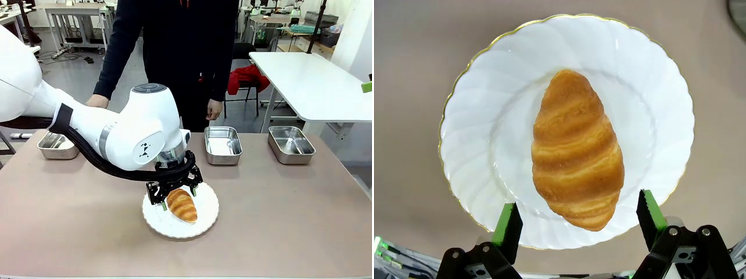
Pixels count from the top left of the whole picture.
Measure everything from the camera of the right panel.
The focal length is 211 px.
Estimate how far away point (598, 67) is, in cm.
14.1
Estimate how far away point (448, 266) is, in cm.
7.6
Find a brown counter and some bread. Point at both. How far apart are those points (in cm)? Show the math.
Brown counter: pixel (409, 58), depth ≈ 12.4 cm
Bread: pixel (577, 151), depth ≈ 13.4 cm
Gap in the image plane ≈ 14.6 cm
Depth gap = 13.4 - 12.4 = 1.0 cm
Straight-line distance = √(gap in the image plane² + depth gap²) = √(14.6² + 1.0²) = 14.6 cm
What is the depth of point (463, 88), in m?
0.13
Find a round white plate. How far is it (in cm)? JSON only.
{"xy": [485, 116], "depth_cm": 14.5}
